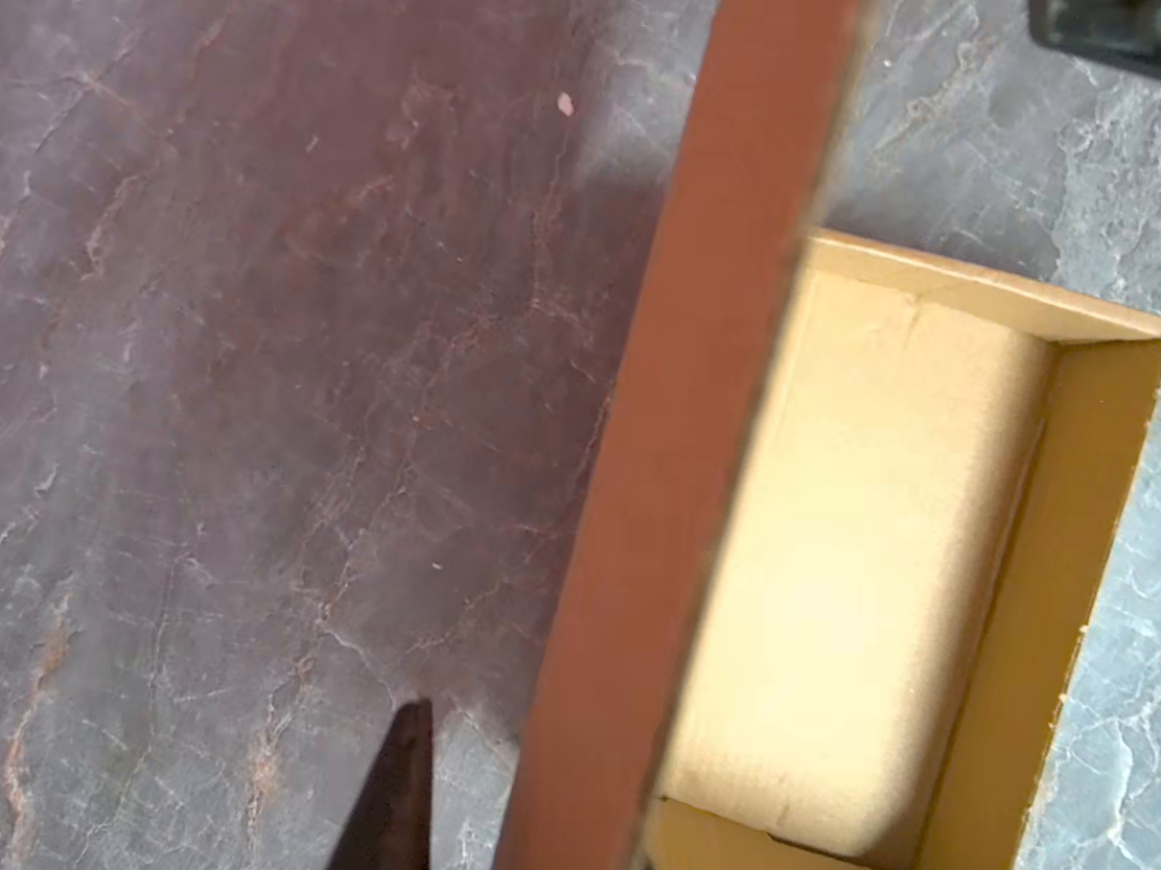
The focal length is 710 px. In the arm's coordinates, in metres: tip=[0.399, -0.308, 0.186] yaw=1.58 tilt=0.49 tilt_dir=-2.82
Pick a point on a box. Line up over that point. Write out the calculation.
Box: at (930, 797)
Where the gripper would land: (554, 480)
Offset right in the picture ≈ 0.132 m
Offset up in the picture ≈ -0.101 m
Picture right, in the arm's axes = (cos(yaw), sin(yaw)) = (cos(1.58), sin(1.58)) = (-0.009, 1.000)
Picture up, in the arm's axes = (-sin(yaw), cos(yaw)) = (-1.000, -0.009)
Move = offset right · picture right + offset up · picture up = 0.132 · (-0.009, 1.000) + (-0.101) · (-1.000, -0.009) = (0.100, 0.133) m
Goal = tip + move = (0.399, -0.308) + (0.100, 0.133) = (0.499, -0.175) m
Distance to move = √(0.100² + 0.133²) = 0.166 m
Lined up before moving (within 0.02 m)? 0.166 ≥ 0.02, so no
